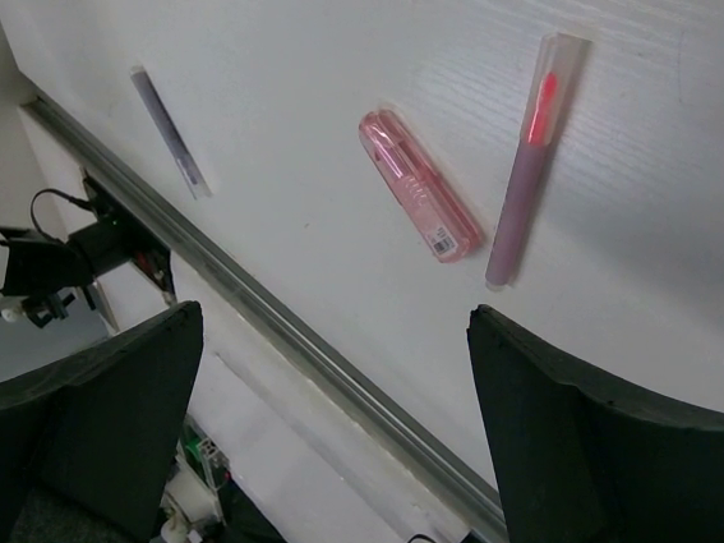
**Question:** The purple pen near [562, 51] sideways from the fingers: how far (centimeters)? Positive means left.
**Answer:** -7.8

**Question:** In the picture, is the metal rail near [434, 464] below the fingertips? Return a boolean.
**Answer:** true

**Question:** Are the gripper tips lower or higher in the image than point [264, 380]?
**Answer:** higher

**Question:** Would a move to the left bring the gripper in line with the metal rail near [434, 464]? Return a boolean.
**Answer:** false

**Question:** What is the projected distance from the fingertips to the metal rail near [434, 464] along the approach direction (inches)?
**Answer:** 1.7

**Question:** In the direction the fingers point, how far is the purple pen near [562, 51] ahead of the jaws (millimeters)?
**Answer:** 84

